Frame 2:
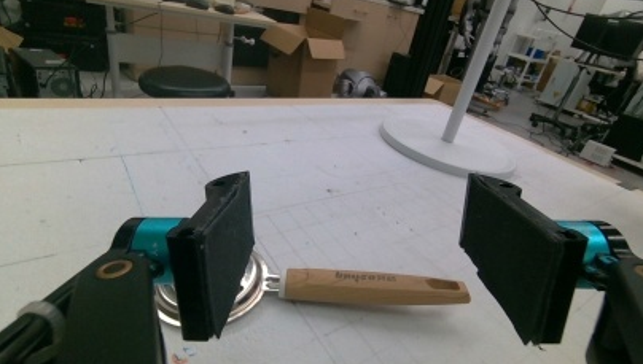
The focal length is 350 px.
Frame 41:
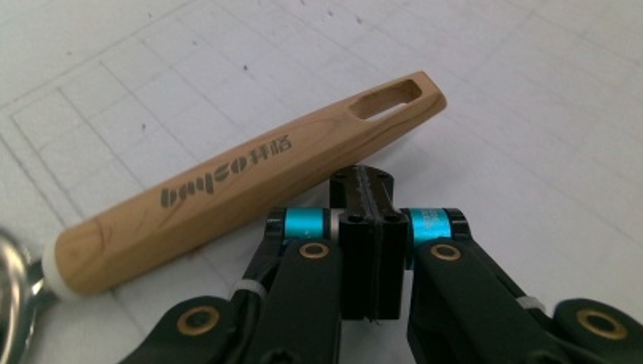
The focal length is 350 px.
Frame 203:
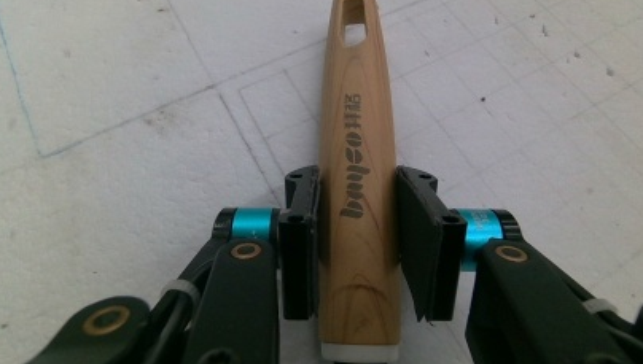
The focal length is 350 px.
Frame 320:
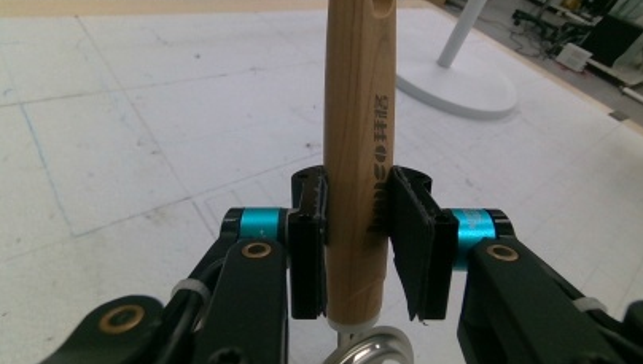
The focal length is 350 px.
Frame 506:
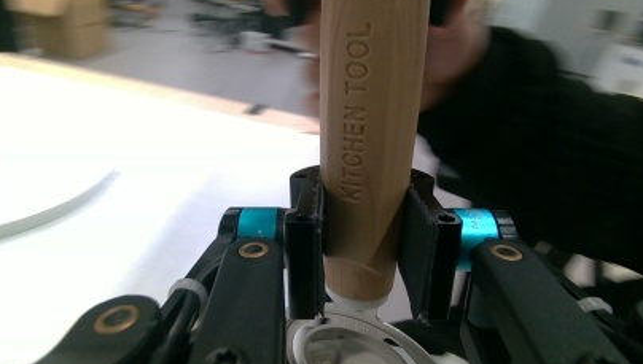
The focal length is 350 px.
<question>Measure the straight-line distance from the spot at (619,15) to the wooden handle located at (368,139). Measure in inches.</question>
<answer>156.6 in</answer>
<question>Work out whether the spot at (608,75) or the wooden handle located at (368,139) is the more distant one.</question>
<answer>The spot at (608,75)</answer>
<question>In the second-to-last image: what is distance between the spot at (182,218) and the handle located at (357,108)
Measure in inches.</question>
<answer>6.1 in</answer>
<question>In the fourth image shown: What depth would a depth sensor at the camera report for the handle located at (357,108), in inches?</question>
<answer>3.7 in</answer>
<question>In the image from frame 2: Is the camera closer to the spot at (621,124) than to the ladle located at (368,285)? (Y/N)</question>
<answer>N</answer>
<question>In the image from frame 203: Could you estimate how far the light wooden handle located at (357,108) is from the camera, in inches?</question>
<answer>3.8 in</answer>
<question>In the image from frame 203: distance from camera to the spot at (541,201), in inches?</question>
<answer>4.6 in</answer>
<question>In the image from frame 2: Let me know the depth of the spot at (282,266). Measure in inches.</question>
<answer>9.8 in</answer>
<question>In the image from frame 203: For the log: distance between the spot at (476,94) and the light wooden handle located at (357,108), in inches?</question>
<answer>2.5 in</answer>
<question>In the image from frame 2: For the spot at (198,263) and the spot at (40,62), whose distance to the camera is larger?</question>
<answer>The spot at (40,62)</answer>
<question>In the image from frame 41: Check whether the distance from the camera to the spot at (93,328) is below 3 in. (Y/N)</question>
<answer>N</answer>
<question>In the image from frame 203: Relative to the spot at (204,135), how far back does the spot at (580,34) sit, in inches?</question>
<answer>0.9 in</answer>
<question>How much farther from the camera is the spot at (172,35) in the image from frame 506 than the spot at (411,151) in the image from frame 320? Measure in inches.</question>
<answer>111.8 in</answer>
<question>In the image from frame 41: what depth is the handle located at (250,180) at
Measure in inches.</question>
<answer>3.9 in</answer>
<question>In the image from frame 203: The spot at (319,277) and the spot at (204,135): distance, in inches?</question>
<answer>2.8 in</answer>
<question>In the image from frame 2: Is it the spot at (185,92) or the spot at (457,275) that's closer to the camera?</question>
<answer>The spot at (457,275)</answer>
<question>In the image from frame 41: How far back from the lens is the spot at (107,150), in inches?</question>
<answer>5.1 in</answer>
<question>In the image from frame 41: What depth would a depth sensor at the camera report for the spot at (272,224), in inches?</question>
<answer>3.2 in</answer>
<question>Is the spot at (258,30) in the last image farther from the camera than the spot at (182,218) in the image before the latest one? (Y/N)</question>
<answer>Y</answer>
